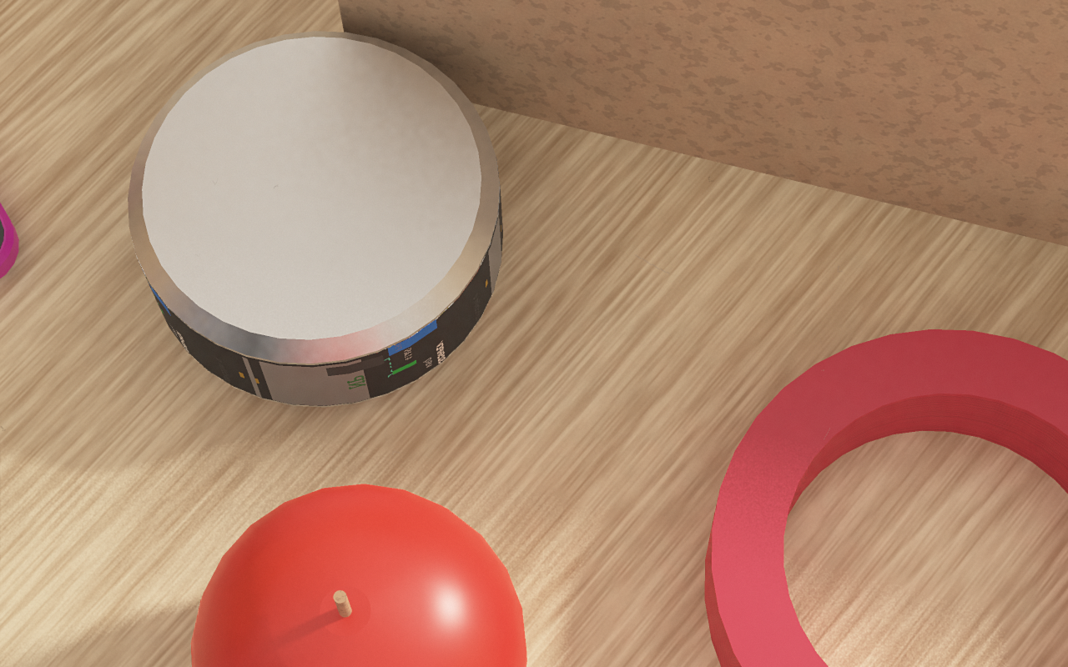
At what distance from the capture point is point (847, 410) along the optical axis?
0.453 meters

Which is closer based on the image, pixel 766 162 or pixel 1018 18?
pixel 1018 18

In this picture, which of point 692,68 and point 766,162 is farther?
point 766,162

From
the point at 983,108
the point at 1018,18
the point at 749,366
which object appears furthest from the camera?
the point at 749,366

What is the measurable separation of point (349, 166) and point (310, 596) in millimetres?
112

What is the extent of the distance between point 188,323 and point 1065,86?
0.645 ft

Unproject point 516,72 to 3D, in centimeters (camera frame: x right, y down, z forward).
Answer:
(-0.4, -6.3, 49.2)

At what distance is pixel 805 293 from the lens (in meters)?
0.490

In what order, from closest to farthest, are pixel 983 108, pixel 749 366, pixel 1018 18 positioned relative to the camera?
1. pixel 1018 18
2. pixel 983 108
3. pixel 749 366

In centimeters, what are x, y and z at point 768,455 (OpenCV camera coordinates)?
(5.1, 2.7, 44.9)

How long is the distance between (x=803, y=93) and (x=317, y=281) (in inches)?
4.62

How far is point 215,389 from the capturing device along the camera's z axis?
18.99 inches

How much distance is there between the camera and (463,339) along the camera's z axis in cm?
48.0

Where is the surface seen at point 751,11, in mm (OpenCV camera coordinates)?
(47, -69, 439)

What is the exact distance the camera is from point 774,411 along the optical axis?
45.3cm

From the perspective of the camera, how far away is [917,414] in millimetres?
465

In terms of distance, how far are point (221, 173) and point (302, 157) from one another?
0.019 metres

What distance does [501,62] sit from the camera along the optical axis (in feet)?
1.605

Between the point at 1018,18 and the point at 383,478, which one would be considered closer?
the point at 1018,18

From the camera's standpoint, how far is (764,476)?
44.7 cm

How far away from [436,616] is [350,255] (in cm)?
9.6

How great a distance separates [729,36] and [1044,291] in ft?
0.341

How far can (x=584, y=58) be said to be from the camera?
18.76 inches
